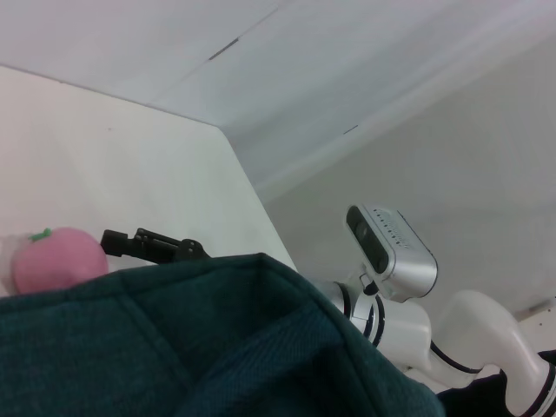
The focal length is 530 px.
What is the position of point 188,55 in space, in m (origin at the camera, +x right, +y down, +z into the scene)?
(-0.093, -0.174, 0.592)

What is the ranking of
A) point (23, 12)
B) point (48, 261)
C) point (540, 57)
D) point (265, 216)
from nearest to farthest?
point (48, 261)
point (23, 12)
point (265, 216)
point (540, 57)

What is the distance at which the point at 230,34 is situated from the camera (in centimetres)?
58.9

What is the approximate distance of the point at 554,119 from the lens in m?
1.391

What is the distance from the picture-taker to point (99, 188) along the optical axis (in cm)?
49.1

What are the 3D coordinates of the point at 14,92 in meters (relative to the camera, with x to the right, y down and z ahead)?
(-0.220, -0.101, 0.456)

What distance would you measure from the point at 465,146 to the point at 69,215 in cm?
123.8

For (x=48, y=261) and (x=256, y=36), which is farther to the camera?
(x=256, y=36)

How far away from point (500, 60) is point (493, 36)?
289mm

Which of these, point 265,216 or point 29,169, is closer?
point 29,169

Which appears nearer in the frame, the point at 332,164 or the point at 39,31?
the point at 39,31

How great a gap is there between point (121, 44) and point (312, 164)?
926 mm

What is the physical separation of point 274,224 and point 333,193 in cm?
20.0

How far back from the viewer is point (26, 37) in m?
0.442

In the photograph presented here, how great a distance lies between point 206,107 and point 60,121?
28.7 cm

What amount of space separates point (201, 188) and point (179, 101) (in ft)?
0.391

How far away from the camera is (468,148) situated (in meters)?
1.447

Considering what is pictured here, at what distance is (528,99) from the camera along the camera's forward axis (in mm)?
1398

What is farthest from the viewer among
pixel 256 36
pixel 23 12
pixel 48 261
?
pixel 256 36

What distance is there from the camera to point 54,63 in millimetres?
495

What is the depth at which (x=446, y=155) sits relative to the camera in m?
1.460

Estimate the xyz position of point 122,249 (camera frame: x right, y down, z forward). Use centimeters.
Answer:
(-12.1, 3.1, 42.8)

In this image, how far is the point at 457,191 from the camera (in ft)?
4.819
